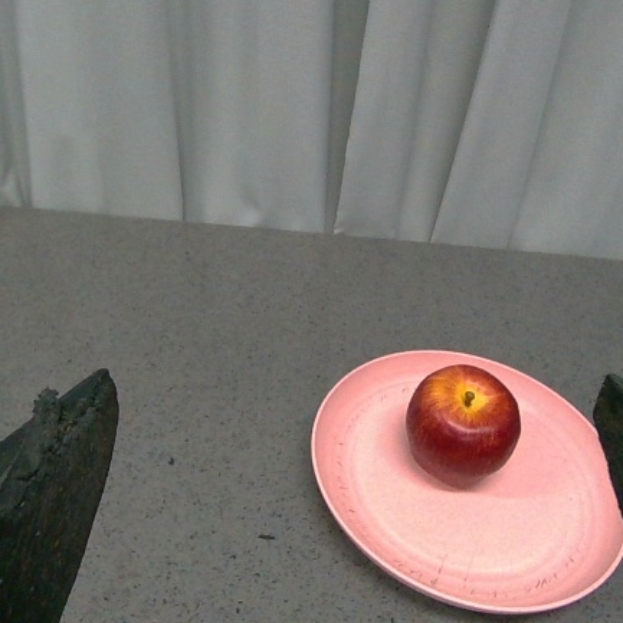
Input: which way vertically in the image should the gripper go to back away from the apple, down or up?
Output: up
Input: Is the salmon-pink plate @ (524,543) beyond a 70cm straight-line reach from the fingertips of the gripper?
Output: no
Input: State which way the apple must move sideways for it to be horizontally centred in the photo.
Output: left
